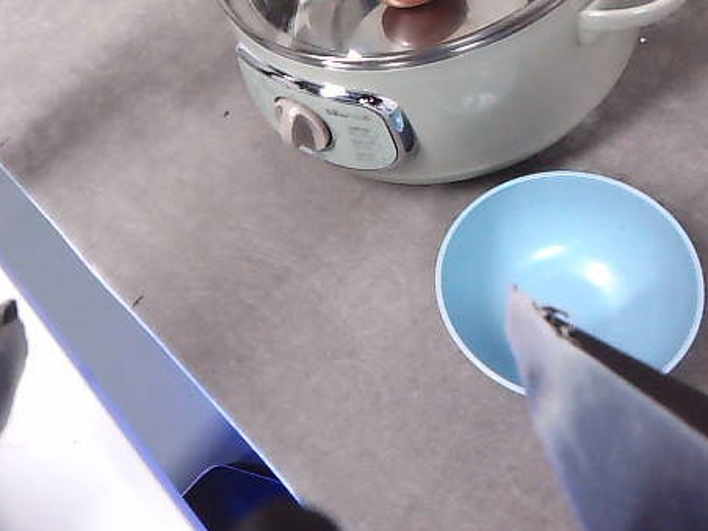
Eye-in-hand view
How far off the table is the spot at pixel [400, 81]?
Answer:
It's 12.5 cm up.
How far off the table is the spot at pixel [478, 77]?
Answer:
It's 11.4 cm up.
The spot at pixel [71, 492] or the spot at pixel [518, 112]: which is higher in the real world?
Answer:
It's the spot at pixel [518, 112].
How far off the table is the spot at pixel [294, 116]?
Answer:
Its height is 10.3 cm.
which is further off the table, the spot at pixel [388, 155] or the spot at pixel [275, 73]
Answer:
It's the spot at pixel [275, 73].
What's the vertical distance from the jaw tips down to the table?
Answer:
The drop is 27.9 cm.
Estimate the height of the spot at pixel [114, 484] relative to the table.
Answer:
It's 0.0 cm up.
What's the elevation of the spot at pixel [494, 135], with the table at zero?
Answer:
It's 6.6 cm up.
